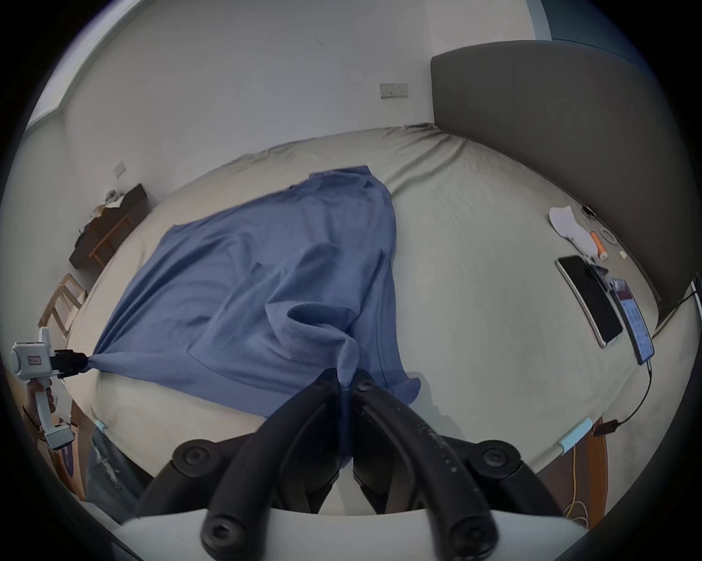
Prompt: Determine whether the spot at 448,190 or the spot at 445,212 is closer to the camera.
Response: The spot at 445,212 is closer.

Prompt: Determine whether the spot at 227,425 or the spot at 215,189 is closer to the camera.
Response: The spot at 227,425 is closer.

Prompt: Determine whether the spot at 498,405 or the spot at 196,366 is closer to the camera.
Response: The spot at 498,405 is closer.

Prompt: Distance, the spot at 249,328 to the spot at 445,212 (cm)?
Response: Approximately 34.4 centimetres.

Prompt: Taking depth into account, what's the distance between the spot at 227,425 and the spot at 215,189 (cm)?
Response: My estimate is 90.6 centimetres.

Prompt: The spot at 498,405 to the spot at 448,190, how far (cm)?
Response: That's roughly 40.3 centimetres.

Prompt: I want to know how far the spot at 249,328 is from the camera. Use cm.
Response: It's roughly 19.8 centimetres from the lens.

